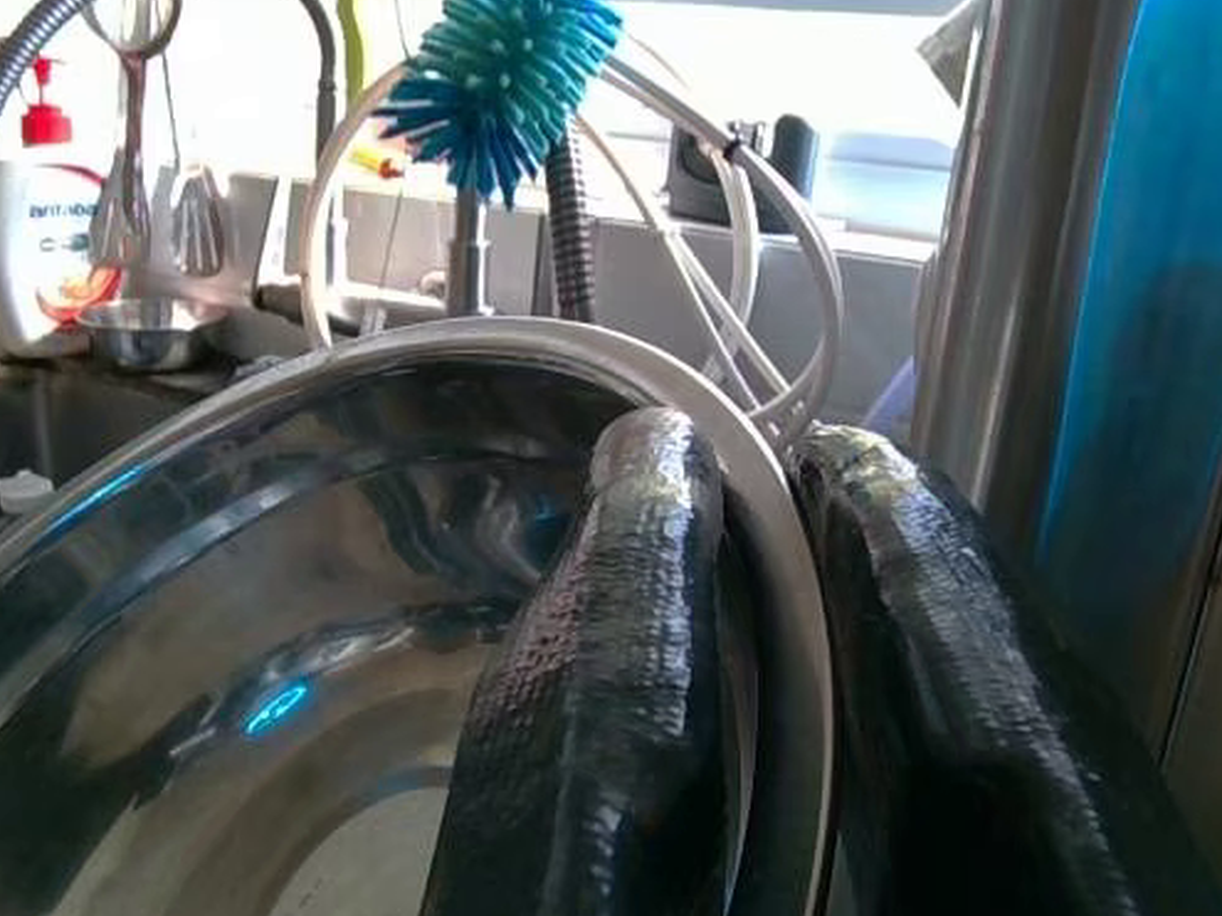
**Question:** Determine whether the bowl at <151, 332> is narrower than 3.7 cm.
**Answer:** no

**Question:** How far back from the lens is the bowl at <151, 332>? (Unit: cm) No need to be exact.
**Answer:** 61

